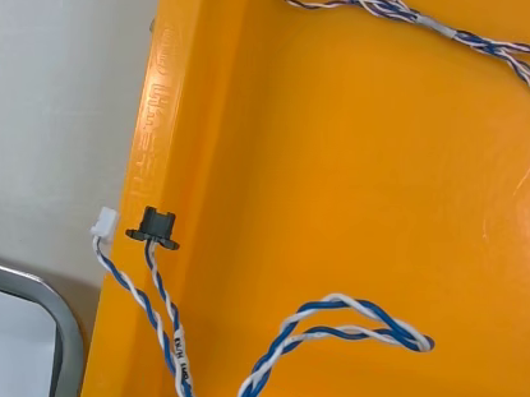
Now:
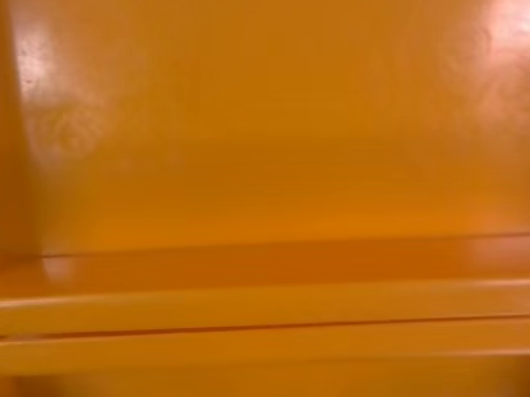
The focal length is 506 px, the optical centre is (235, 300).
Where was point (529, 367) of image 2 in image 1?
out of view
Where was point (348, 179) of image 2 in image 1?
out of view
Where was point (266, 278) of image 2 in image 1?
out of view
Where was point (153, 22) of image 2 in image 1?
[373, 260]
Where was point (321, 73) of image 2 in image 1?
[502, 344]
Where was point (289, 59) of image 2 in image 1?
[479, 325]
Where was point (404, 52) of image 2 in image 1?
out of view
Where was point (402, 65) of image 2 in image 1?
out of view
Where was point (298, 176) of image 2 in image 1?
out of view
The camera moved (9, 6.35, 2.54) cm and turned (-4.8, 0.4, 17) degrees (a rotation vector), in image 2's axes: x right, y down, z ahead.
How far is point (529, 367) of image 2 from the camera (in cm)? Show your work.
In image 1: out of view, so can't triangulate
Depth by eye: about 25.9 cm
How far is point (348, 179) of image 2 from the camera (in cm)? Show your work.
In image 1: out of view, so can't triangulate
Depth by eye: about 23.6 cm
